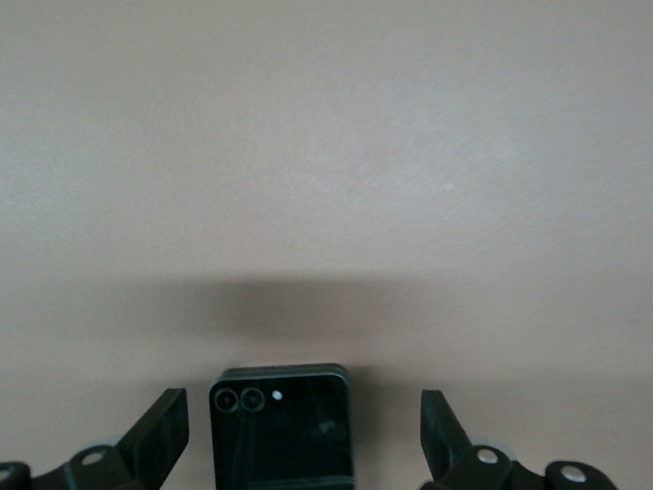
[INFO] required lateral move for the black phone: Left.
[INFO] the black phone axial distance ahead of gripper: 0.02 metres.
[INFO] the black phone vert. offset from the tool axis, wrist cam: 0.02 metres down.
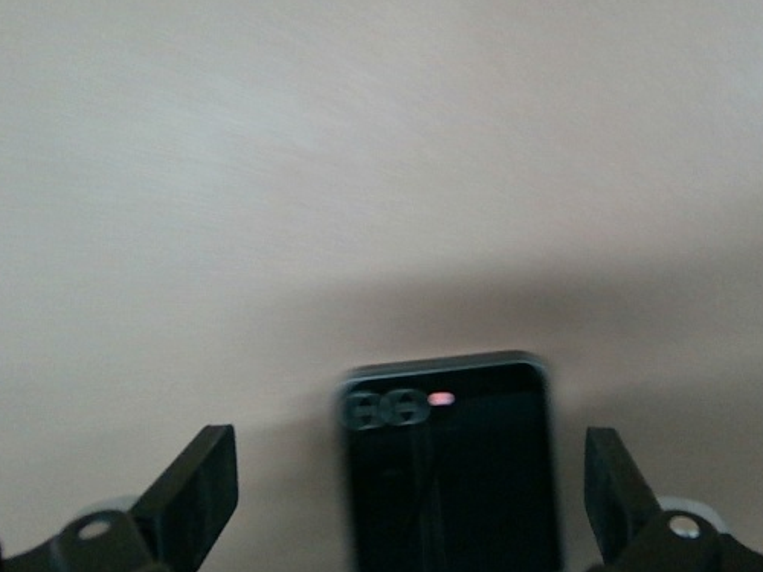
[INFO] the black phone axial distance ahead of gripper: 0.04 metres.
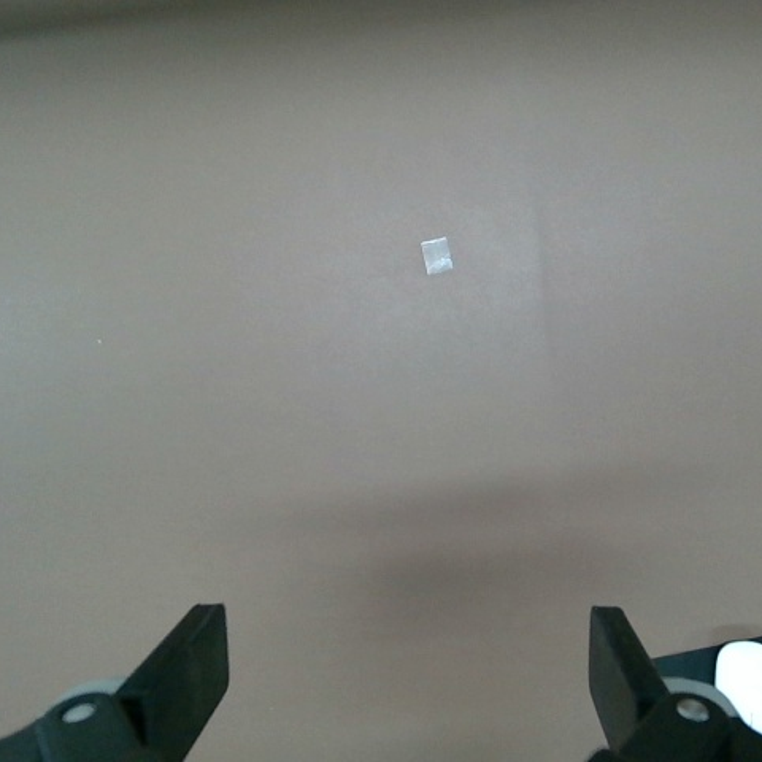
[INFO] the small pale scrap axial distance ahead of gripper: 0.41 metres.
